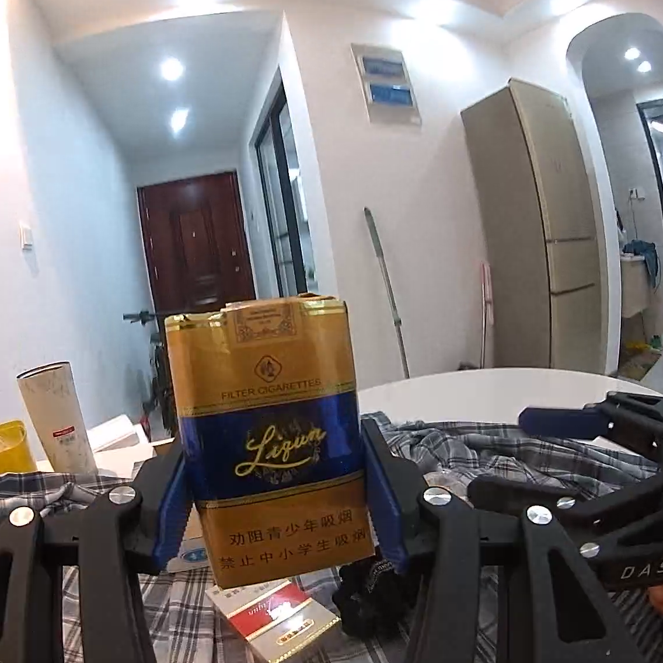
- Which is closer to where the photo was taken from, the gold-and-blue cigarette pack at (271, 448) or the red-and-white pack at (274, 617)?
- the gold-and-blue cigarette pack
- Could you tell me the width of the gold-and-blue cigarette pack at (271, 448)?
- 5.0 cm
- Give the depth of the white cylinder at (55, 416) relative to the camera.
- 39.3 cm
